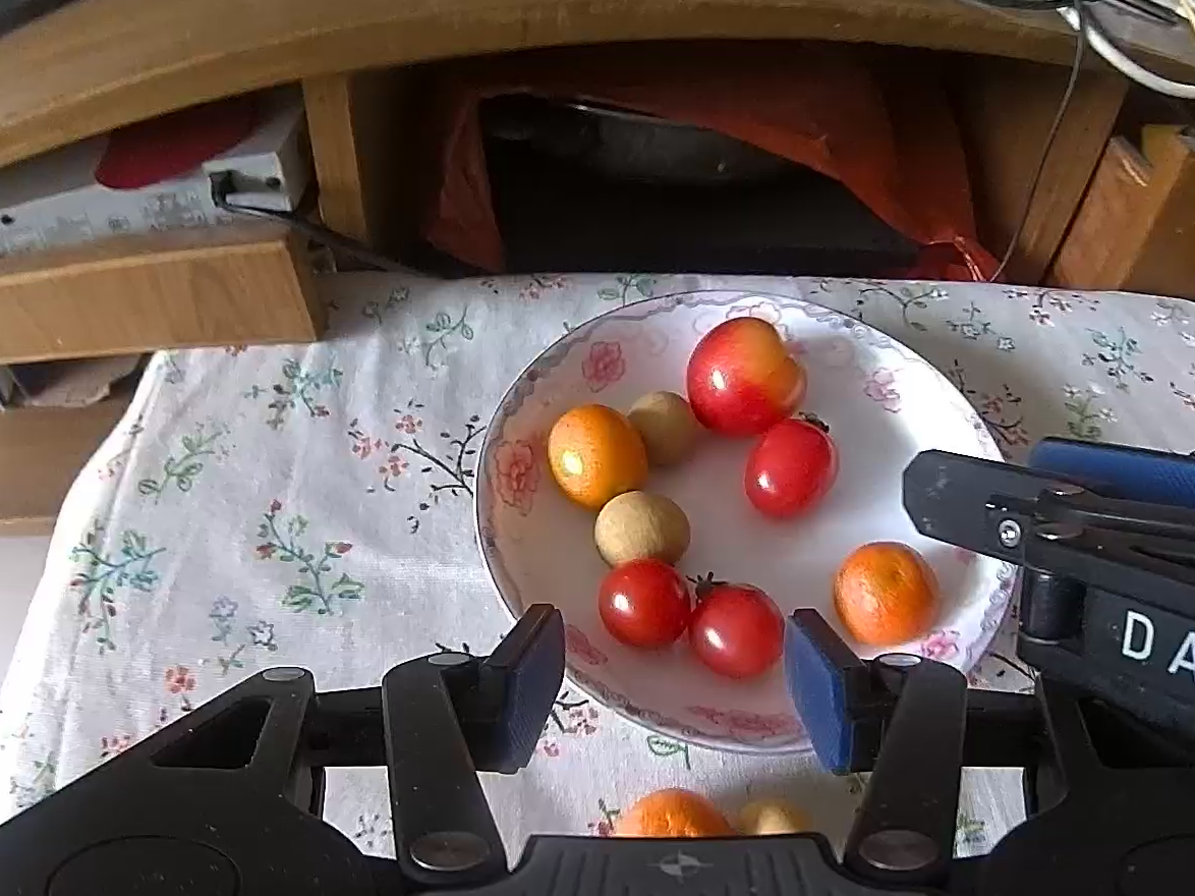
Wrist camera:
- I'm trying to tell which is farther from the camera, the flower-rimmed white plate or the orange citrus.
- The flower-rimmed white plate.
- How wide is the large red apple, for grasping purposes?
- 39 mm.
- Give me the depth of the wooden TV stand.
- 248 mm.
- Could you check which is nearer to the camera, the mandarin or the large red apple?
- The mandarin.
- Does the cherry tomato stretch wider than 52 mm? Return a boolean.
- False
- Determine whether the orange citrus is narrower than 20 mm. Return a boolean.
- False
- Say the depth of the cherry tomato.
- 255 mm.
